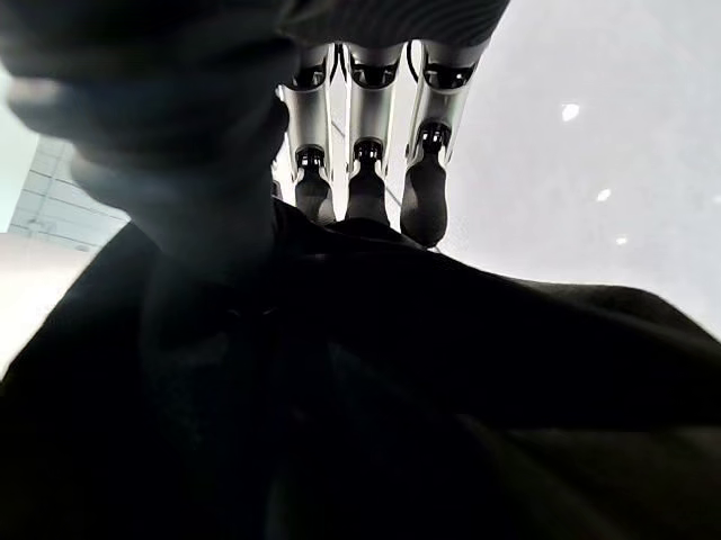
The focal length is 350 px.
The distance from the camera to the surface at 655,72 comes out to 46.5 centimeters.
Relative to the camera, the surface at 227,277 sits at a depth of 7.8 centimeters.
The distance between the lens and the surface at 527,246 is 56.1 centimeters.
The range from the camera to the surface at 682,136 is 44.2 centimeters.
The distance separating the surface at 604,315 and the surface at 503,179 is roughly 57.7 centimeters.
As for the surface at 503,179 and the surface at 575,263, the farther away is the surface at 503,179.
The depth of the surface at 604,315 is 9.4 centimeters.
